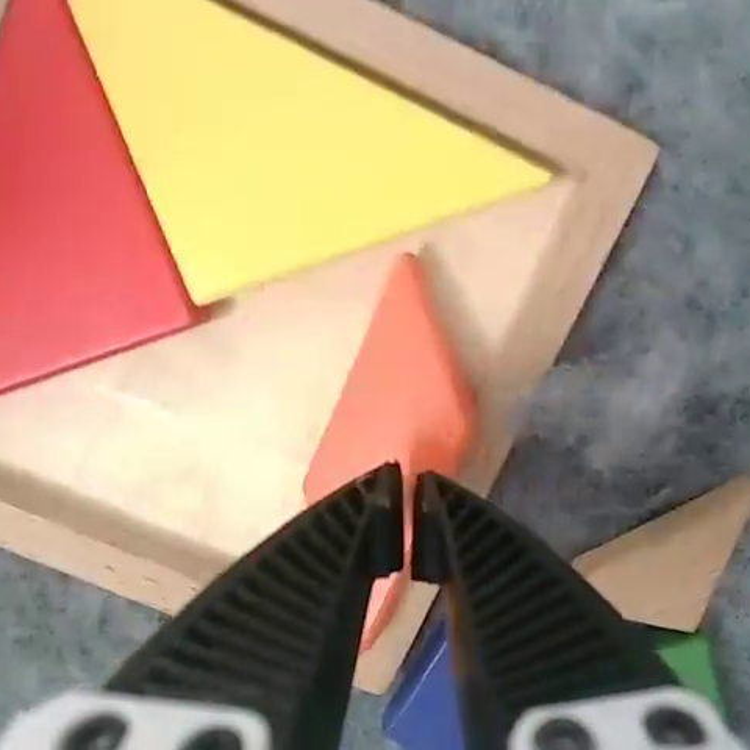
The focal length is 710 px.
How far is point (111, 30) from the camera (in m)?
0.119
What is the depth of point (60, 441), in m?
0.142
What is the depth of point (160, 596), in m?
0.140
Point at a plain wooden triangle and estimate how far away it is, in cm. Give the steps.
Location: (666, 564)
Endpoints: (661, 516), (706, 607)
Apparent size = sqrt((706 - 661)^2 + (607 - 516)^2) = 102 px
Actual size: about 2.1 cm
Depth = focal length * actual size / apparent size = 710 * 2.1 / 102 = 14.6 cm
